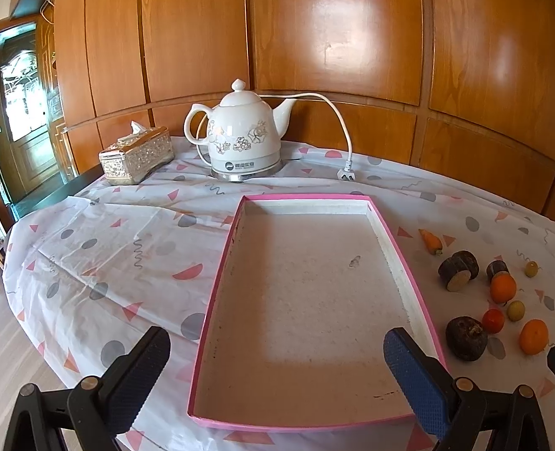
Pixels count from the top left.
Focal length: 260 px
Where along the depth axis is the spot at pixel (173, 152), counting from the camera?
63.2cm.
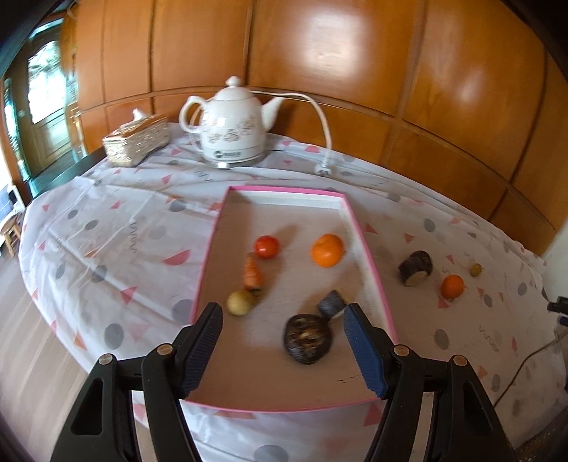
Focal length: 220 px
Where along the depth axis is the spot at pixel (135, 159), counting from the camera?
42.6cm.
